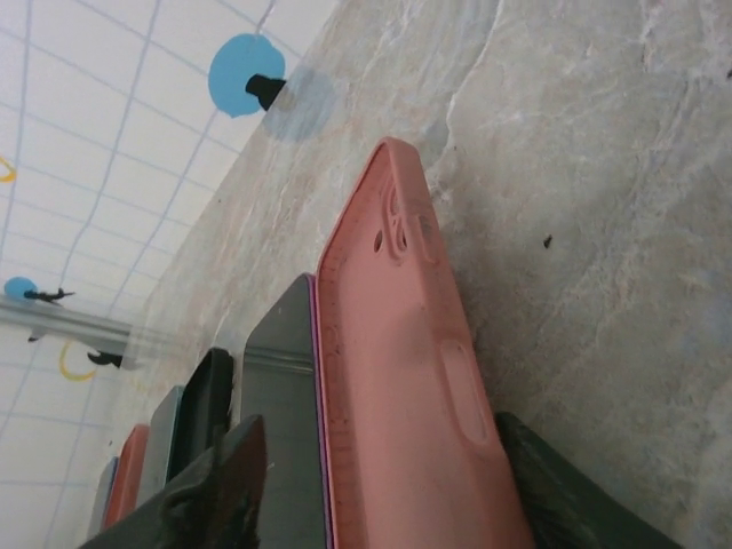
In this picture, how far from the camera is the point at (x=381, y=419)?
about 12.8 cm
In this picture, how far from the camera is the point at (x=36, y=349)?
about 70.4 cm
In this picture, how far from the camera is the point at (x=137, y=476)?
about 36.0 cm
